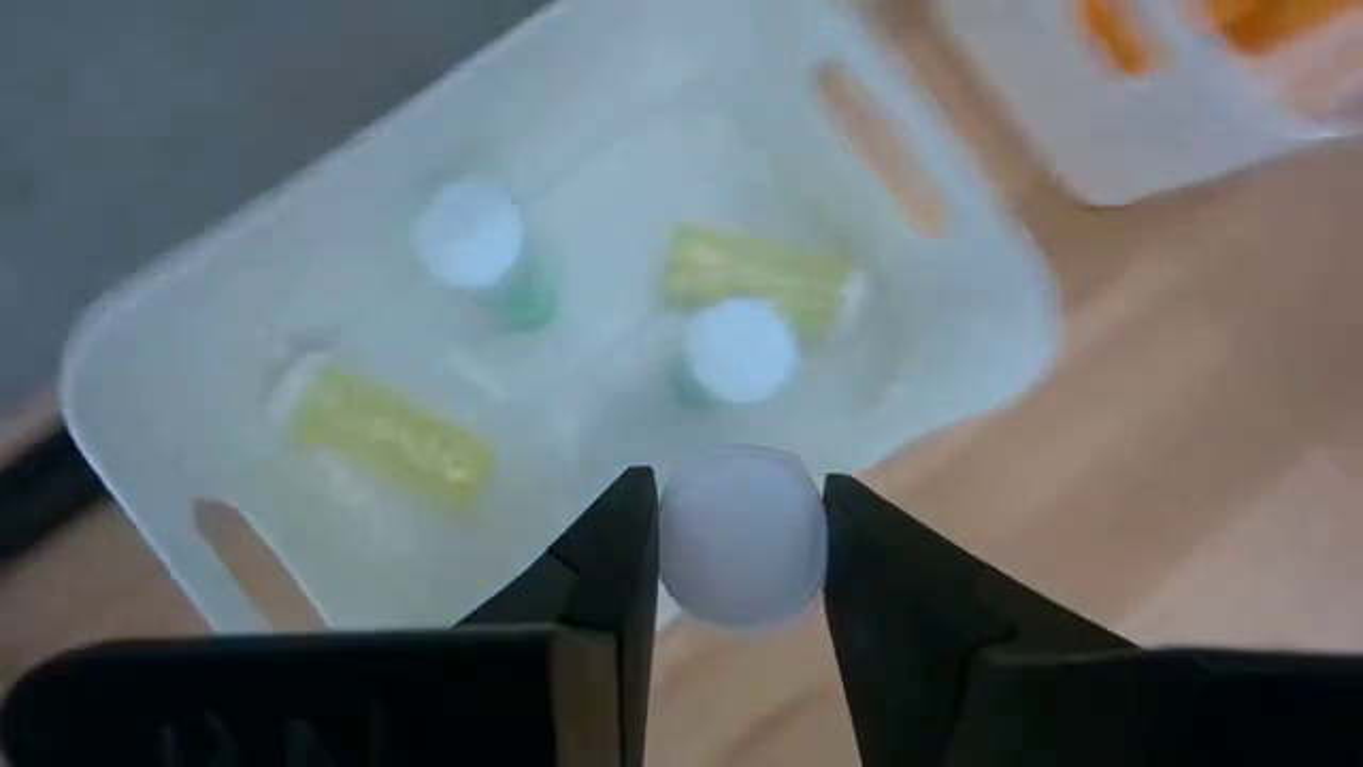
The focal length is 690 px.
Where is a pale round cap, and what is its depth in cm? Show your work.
Pixel: (740, 337)
Endpoints: (718, 304), (766, 400)
Apparent size = √((766 - 718)² + (400 - 304)²) = 107 px
True size ≈ 2.8 cm
Distance = focal length · true size / apparent size = 690 · 2.8 / 107 = 18.1 cm
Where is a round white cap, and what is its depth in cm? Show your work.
Pixel: (740, 514)
Endpoints: (744, 446), (744, 627)
Apparent size = 627 - 446 = 181 px
True size ≈ 2.6 cm
Distance = focal length · true size / apparent size = 690 · 2.6 / 181 = 9.9 cm
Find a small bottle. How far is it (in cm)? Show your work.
Pixel: (471, 222)
Endpoints: (461, 289), (524, 225)
Apparent size = √((524 - 461)² + (289 - 225)²) = 90 px
True size ≈ 2.3 cm
Distance = focal length · true size / apparent size = 690 · 2.3 / 90 = 17.6 cm
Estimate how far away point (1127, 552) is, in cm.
25.4
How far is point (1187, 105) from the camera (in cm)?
19.3
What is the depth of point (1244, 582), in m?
0.257
